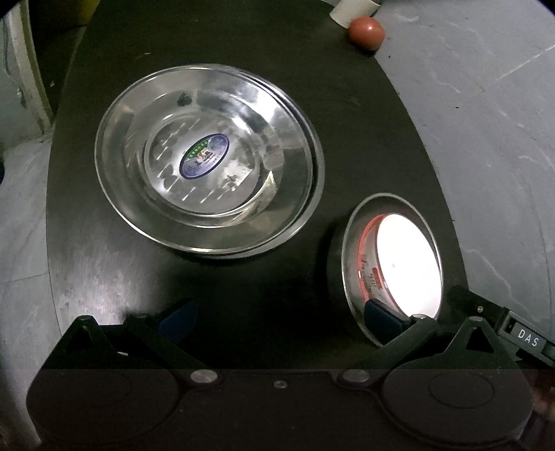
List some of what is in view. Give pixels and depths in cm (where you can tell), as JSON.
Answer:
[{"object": "steel bowl", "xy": [350, 257], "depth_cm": 16.2}, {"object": "red-rimmed white bowl", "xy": [409, 267]}, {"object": "dark desk", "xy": [243, 295], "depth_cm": 18.0}]

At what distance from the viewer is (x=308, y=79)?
0.28 m

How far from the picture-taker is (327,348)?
198 mm

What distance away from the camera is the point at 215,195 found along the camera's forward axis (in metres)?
0.18

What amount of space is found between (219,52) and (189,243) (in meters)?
0.22

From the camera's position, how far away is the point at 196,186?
0.581 ft

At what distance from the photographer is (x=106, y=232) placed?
147 mm

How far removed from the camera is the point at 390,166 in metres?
0.30

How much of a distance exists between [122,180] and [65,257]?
0.07 meters

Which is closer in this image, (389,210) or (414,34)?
(389,210)

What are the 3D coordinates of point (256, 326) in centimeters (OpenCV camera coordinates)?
(-1.7, 6.5, 17.8)

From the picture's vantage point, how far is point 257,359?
6.75 inches

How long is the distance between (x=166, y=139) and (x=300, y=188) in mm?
110

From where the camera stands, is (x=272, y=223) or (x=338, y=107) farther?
(x=338, y=107)

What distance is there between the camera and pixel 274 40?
274 mm

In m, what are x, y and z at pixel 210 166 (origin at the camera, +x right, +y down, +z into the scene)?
(-0.053, -0.053, 0.186)

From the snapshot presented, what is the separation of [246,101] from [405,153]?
0.24m

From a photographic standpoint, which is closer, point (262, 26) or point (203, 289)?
point (203, 289)
